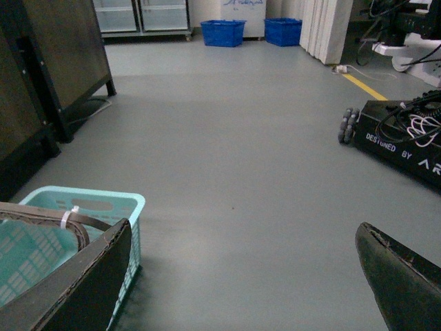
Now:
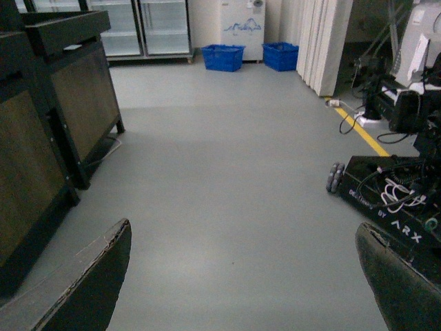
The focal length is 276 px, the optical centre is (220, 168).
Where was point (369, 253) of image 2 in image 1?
on the gripper
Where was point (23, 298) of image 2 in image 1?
on the gripper
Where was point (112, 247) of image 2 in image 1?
on the gripper
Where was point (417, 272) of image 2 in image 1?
on the gripper
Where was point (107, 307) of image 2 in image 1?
on the gripper
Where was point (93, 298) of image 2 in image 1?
on the gripper
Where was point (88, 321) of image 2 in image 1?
on the gripper
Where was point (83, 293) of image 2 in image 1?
on the gripper
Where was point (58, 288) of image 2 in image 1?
on the gripper
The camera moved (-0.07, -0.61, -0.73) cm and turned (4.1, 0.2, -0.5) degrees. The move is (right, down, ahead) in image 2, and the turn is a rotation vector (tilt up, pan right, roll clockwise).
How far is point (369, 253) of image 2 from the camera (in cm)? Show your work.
Same point in image 1: it moves with the camera, so can't triangulate
Estimated depth ~ 9.1 cm
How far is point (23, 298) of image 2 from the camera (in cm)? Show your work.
Same point in image 1: it moves with the camera, so can't triangulate
Estimated depth ~ 6.2 cm
